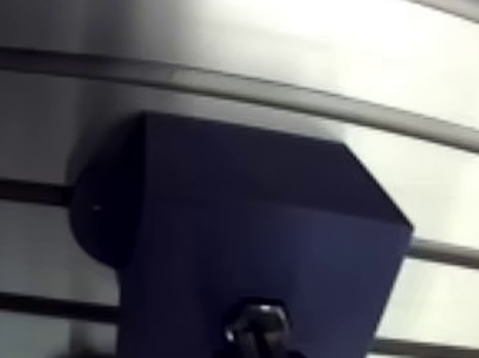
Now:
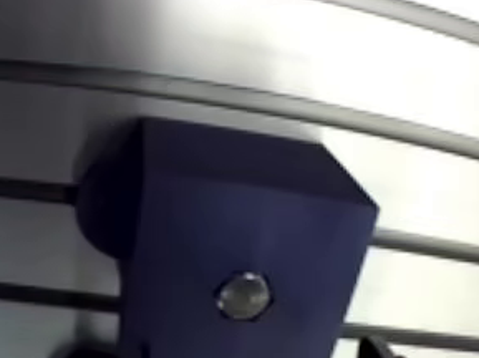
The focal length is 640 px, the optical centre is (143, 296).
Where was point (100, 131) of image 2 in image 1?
[96, 127]
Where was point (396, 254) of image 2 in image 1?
[425, 264]
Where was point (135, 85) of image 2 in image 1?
[138, 75]
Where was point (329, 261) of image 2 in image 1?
[356, 284]
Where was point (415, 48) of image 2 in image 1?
[450, 40]
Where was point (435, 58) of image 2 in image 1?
[472, 52]
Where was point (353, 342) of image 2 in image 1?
out of view
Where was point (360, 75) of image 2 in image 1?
[390, 68]
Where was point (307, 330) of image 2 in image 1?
out of view
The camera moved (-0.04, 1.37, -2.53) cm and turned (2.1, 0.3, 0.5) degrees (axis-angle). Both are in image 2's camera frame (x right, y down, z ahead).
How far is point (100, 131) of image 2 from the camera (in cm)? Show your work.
Same point in image 1: (96, 127)
Lens distortion: too large to triangulate
Depth ≈ 24.7 cm
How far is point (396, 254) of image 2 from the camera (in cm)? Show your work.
Same point in image 1: (425, 264)
Lens distortion: too large to triangulate
Depth ≈ 27.4 cm
